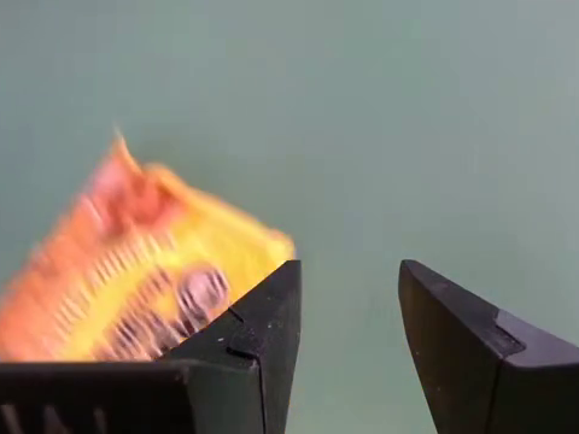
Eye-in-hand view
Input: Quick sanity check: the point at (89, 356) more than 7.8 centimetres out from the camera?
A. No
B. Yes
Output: B.
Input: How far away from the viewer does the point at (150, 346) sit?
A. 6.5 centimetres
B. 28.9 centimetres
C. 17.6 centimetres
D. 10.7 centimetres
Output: C.
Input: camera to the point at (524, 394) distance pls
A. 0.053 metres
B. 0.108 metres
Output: A.
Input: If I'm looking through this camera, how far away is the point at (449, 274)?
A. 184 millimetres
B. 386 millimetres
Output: A.
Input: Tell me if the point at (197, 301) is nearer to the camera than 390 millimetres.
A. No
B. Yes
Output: B.
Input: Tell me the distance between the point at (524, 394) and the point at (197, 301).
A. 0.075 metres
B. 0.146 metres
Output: B.
